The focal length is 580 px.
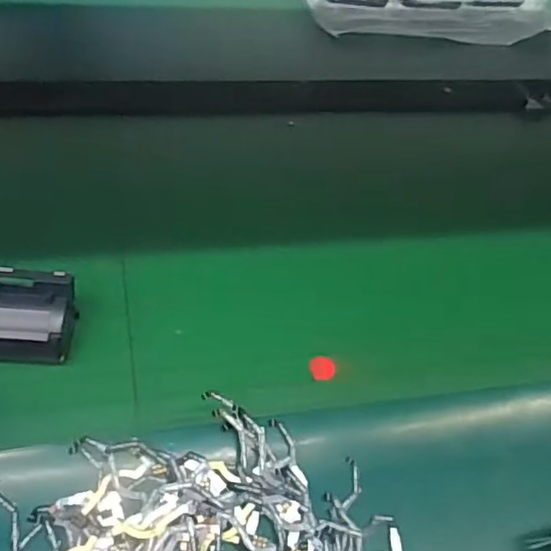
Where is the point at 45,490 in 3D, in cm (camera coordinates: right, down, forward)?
(-11.7, 11.0, 29.0)

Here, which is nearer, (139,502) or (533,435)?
(139,502)

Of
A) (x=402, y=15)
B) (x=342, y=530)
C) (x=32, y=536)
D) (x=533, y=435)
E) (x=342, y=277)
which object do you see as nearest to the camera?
(x=32, y=536)

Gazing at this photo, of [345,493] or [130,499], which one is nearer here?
[130,499]

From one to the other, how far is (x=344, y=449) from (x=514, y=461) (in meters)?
0.101

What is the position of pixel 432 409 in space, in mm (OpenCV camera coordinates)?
(95, 82, 366)

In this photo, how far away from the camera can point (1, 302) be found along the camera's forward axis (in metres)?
0.319

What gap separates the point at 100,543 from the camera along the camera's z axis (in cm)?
27.8

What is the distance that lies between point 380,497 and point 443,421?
0.065 meters

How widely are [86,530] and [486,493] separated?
0.724 feet

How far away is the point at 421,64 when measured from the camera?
773 millimetres

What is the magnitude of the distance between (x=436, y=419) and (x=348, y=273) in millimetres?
159

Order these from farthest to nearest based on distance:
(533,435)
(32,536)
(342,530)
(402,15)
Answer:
(402,15)
(533,435)
(342,530)
(32,536)

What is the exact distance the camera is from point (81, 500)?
0.946 feet

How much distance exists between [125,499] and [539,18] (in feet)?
2.432

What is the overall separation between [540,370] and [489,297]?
0.320 ft

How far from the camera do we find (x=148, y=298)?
1.275 ft

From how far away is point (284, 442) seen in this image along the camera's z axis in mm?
328

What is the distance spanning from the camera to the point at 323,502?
1.040 ft

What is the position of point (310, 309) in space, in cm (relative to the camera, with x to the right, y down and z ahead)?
(2.5, 2.5, 43.5)

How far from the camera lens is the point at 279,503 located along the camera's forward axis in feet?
1.006

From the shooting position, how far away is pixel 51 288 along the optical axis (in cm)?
32.7

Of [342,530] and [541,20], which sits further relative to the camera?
[541,20]
